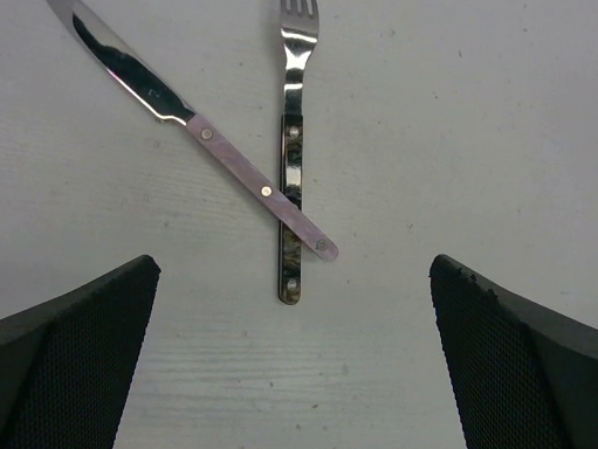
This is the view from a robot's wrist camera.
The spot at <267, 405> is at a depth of 27.6 cm.
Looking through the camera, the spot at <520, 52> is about 35.4 cm away.
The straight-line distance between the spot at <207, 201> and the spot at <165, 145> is 3.9 cm.
